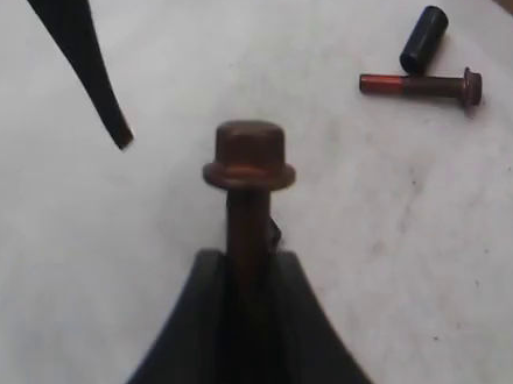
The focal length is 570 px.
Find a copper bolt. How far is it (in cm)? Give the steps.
Position in the image: (465, 91)
Edge pixels: (360, 89), (482, 89)
Apparent size = 482 − 360 = 122 px
Real size ≈ 6.3 cm
Depth = focal length × real size ÷ apparent size = 570 × 6.3 ÷ 122 = 29.4 cm
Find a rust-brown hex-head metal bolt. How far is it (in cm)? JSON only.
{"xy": [251, 168], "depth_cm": 10.9}
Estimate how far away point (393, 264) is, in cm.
28.7
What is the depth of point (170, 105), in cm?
34.5
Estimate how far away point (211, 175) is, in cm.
11.1
